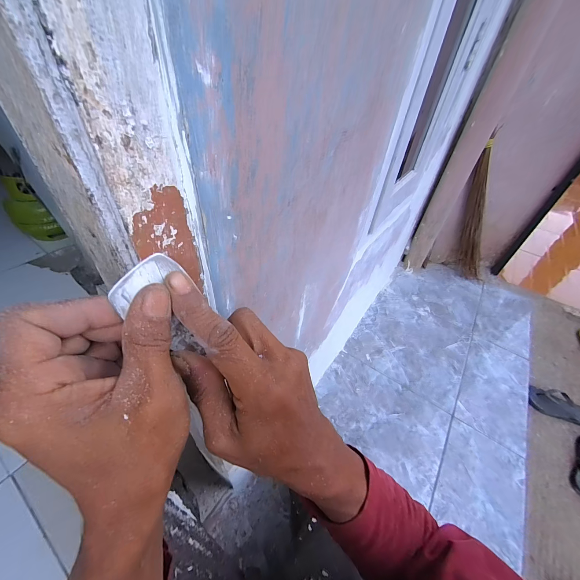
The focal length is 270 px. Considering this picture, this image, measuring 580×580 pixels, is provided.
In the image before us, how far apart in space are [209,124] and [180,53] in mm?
32

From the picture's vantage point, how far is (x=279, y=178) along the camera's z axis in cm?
22.9

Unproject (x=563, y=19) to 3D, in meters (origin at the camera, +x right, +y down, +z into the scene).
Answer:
(0.810, -0.800, 0.785)

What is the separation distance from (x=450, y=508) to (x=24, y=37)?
3.227 feet

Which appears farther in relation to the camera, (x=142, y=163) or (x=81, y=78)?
(x=142, y=163)

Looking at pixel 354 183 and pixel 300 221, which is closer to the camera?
pixel 300 221

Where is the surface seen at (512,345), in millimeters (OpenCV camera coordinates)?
(875, 217, 1044)

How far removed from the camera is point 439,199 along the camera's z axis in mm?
1079

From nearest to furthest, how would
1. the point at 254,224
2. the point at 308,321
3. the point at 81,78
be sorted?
the point at 81,78
the point at 254,224
the point at 308,321

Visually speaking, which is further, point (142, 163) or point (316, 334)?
point (316, 334)

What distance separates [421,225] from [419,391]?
0.712m

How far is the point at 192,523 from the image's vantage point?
0.449 meters

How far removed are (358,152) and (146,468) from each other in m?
0.380

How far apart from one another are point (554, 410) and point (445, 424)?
0.425 metres

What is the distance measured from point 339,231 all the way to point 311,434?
315 mm

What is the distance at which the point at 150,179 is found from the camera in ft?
0.463

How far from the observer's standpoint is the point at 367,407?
0.828 m

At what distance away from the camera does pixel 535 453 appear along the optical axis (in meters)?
0.805

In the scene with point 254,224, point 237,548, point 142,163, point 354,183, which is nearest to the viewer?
point 142,163

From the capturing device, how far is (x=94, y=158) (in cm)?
12.0

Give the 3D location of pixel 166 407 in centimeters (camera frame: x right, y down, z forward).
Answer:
(-6.5, 6.2, 14.0)

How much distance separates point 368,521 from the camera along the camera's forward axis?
236 millimetres

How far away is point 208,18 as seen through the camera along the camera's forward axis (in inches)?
4.95
